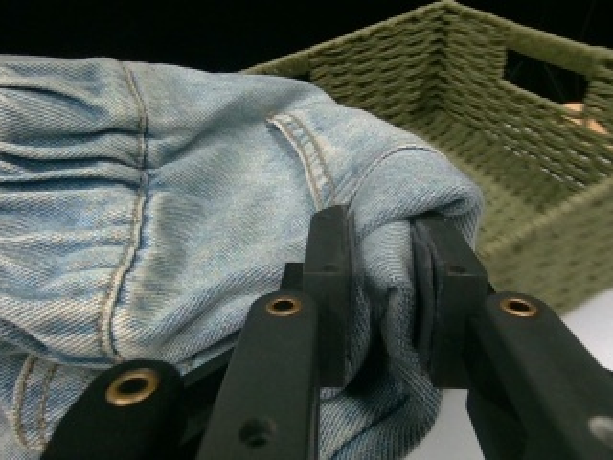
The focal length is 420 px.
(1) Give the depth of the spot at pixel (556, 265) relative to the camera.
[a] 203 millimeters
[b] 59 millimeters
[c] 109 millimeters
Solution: a
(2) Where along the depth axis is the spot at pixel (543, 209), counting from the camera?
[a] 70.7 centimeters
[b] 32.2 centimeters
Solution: b
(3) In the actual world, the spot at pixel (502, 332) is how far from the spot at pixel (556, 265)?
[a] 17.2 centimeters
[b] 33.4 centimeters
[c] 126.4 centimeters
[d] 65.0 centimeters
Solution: a
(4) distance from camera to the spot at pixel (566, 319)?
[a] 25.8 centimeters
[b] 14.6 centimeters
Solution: a
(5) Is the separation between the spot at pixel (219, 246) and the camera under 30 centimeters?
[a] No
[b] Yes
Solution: b
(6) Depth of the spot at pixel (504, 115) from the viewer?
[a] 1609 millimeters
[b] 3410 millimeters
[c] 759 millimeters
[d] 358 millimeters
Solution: d
